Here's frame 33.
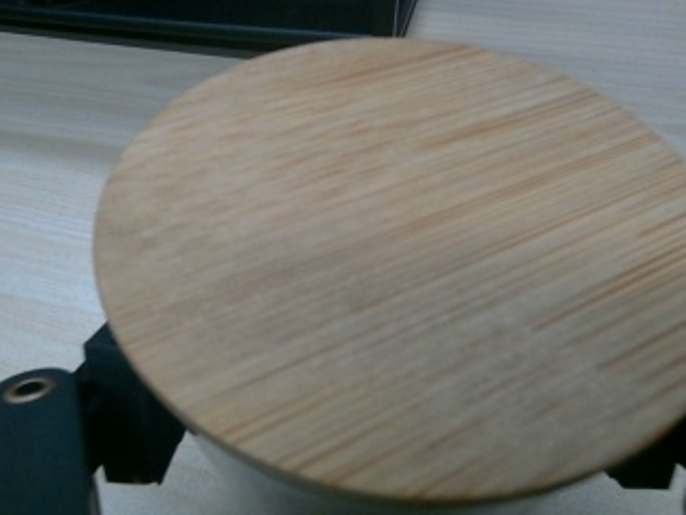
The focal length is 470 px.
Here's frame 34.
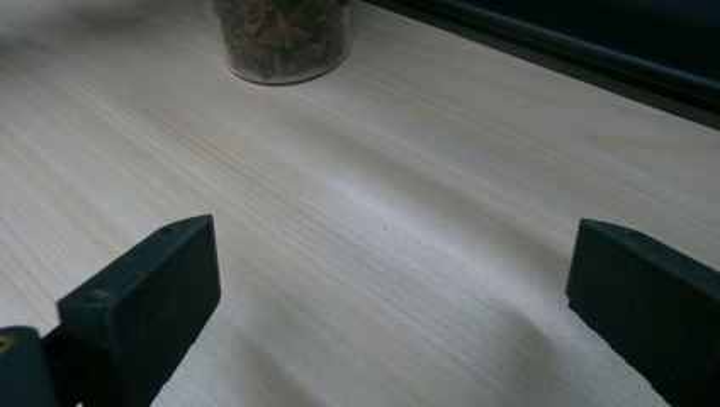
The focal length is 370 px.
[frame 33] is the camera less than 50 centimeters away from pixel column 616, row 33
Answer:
Yep
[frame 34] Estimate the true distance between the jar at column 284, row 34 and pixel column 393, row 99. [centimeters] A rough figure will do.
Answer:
5 centimeters
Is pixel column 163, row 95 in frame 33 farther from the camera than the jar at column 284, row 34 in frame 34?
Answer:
Yep
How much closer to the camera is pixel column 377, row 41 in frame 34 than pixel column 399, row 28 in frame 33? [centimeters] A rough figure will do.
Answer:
6 centimeters
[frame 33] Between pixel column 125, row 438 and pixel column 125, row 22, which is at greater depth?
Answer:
Pixel column 125, row 22
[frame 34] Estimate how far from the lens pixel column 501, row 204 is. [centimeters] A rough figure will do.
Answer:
13 centimeters
